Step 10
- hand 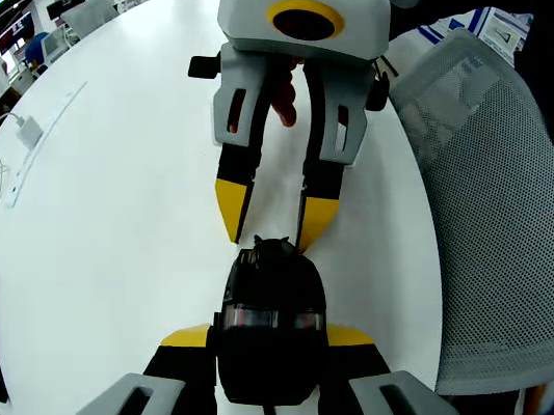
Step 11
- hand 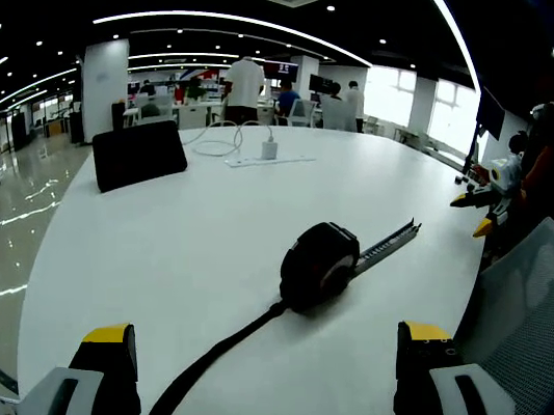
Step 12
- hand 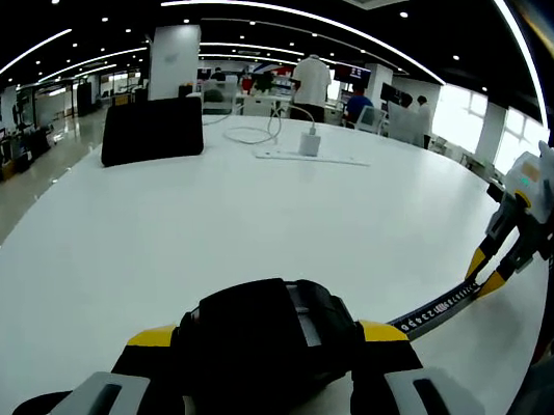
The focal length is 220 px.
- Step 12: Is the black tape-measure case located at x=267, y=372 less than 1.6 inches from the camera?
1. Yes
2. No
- 2
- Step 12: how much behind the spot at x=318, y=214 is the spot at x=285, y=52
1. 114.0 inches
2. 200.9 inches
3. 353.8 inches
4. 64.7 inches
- 2
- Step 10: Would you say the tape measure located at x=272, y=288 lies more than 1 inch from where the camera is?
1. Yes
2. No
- 1
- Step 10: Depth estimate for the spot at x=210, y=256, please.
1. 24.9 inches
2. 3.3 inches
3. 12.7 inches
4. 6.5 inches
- 4
